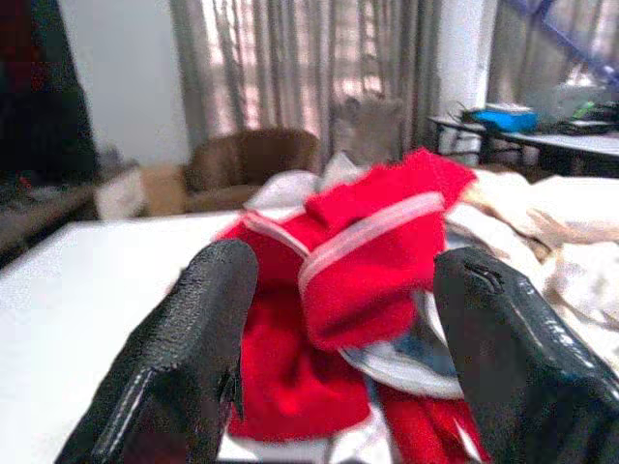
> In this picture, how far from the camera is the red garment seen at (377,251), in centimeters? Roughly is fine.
It's 23 cm away.
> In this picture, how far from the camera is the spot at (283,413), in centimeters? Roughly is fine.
It's 26 cm away.
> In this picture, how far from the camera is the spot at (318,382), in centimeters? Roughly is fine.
It's 27 cm away.
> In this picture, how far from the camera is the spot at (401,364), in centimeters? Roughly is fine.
It's 26 cm away.
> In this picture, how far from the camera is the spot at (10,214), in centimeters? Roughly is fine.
It's 107 cm away.
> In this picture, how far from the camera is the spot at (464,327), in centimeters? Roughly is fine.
It's 8 cm away.
